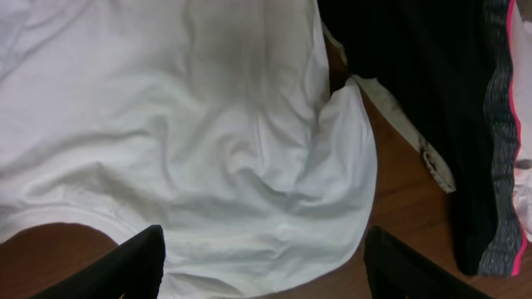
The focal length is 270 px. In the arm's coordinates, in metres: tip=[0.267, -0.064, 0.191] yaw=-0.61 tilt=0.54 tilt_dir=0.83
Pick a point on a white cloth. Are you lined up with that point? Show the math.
White cloth: at (174, 129)
Where the gripper would land: (250, 200)
Error right in the picture ~ -0.083 m
Error up in the picture ~ 0.077 m
Picture right, in the arm's axes = (cos(yaw), sin(yaw)) = (cos(-0.61), sin(-0.61)) = (0.820, -0.573)
Picture up, in the arm's axes = (-sin(yaw), cos(yaw)) = (0.573, 0.820)
Move = error right * picture right + error up * picture up = -0.083 * (0.820, -0.573) + 0.077 * (0.573, 0.820) = (-0.024, 0.111) m
Goal = tip + move = (0.267, -0.064) + (-0.024, 0.111) = (0.243, 0.047) m
Length of the move = sqrt((-0.024)**2 + 0.111**2) = 0.114 m
Lined up (within 0.02 m)? 0.114 >= 0.02, so no
